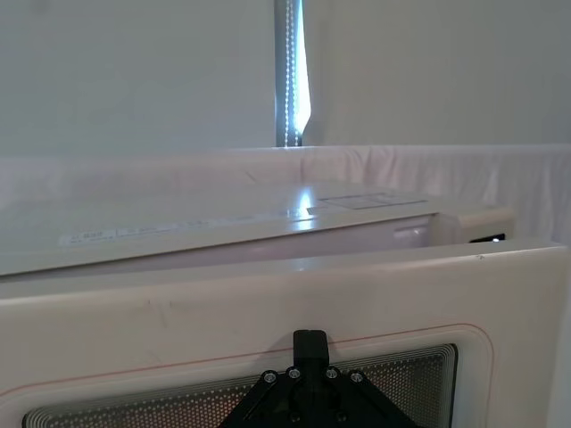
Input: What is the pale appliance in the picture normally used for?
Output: It looks like a microwave, which is normally used for heating food.
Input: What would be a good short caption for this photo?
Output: Gripper at an open microwave door
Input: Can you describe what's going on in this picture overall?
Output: A pale appliance that looks like a microwave stands with its front door swung open, and a dark gripper is visible at the bottom of the view. Behind it are pale blinds or curtains, with bright light coming through a narrow gap.
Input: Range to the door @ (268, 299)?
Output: Close to 170 mm.
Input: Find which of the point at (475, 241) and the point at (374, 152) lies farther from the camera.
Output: The point at (374, 152) is further away.
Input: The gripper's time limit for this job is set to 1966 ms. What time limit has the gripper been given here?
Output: 1966 ms
